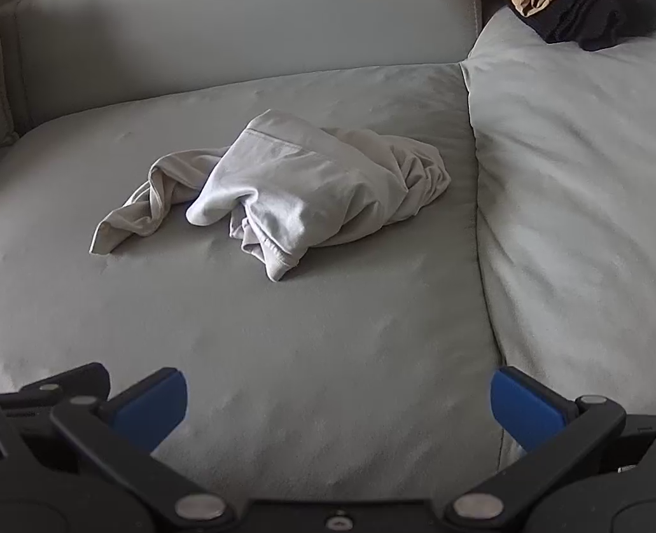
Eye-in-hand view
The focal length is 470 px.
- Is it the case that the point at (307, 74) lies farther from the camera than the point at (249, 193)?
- yes
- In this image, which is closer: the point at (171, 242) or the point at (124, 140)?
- the point at (171, 242)
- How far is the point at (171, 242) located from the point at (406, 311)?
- approx. 25.2 centimetres
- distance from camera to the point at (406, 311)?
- approx. 36.0 centimetres
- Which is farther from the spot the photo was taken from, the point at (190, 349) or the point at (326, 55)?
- the point at (326, 55)
